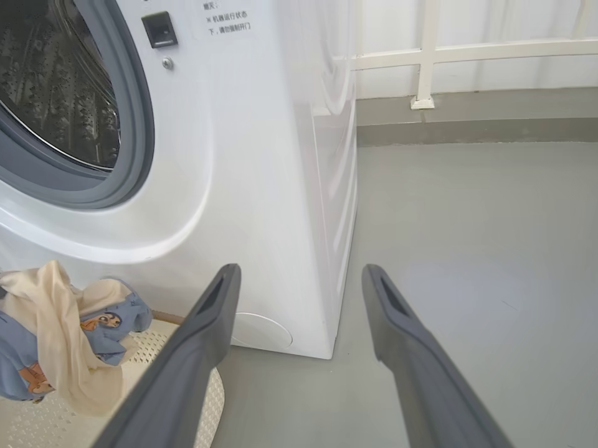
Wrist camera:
Looking at point [384, 33] and point [48, 122], the one further back is point [384, 33].
Point [136, 107] lies at a distance from point [384, 33] of about 846 mm.
Of the pair point [400, 329] and point [136, 107], the one farther out is point [136, 107].
